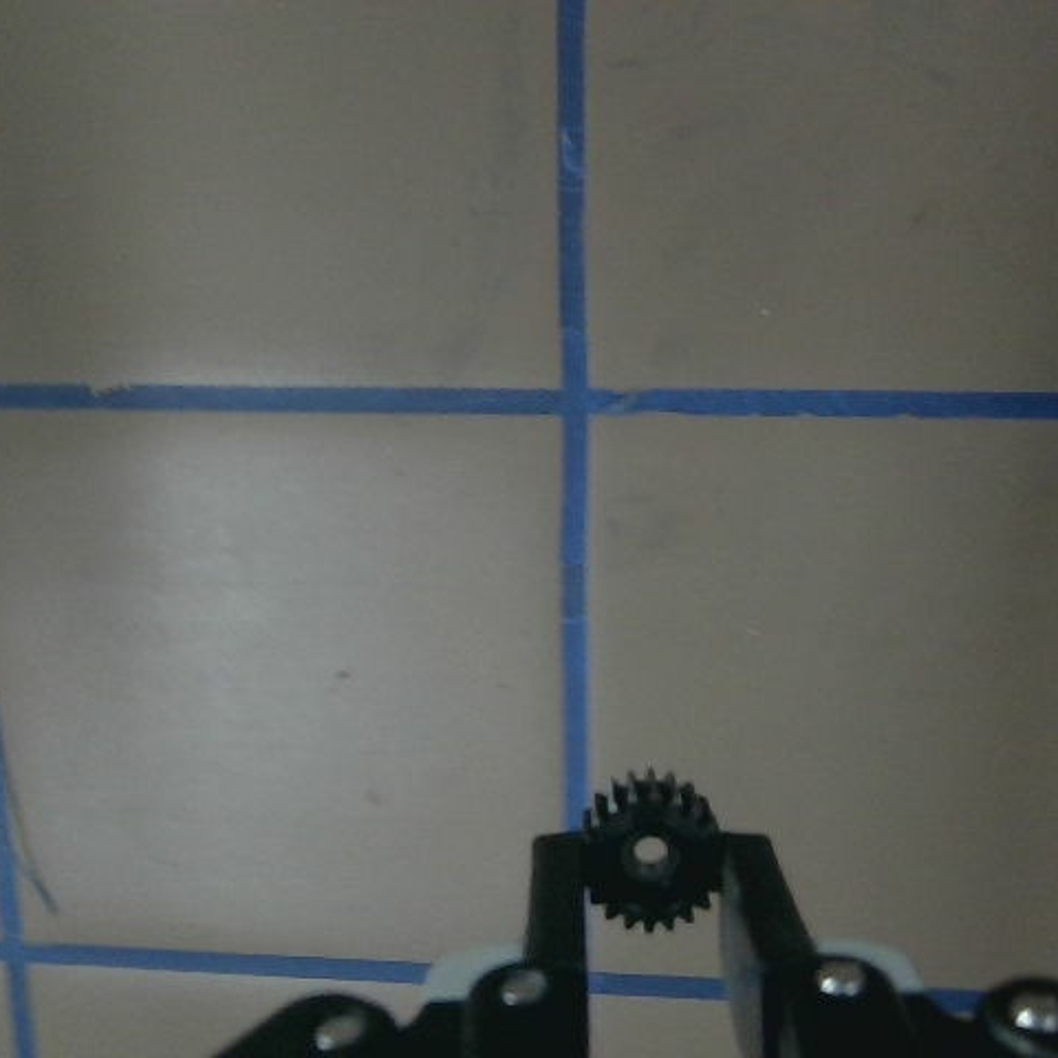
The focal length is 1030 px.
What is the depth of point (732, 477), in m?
0.391
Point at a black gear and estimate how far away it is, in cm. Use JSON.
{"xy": [651, 836], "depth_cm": 15.2}
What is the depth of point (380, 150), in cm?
38.1
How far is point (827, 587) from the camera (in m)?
0.396
